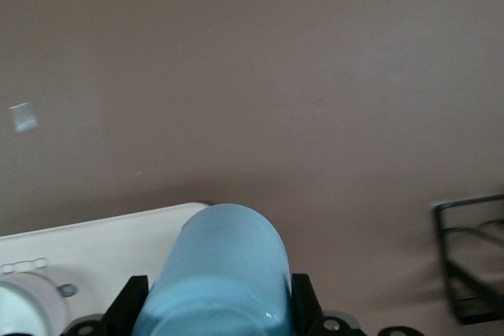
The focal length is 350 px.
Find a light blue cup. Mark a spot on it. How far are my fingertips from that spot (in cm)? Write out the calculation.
Where the fingertips would meet: at (220, 289), depth ≈ 16.4 cm
Light blue cup: at (216, 311), depth ≈ 11.7 cm
Ahead = object depth - fingertip depth = 11.7 - 16.4 = -4.7 cm
Right of the fingertips ≈ 0.2 cm
Down from the fingertips ≈ -1.0 cm
Total distance = √(ahead² + right² + down²) = √((-4.7)² + 0.2² + (-1.0)²) = 4.8 cm
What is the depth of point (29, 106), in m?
0.399
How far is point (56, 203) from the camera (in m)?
0.406
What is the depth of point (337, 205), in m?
0.385
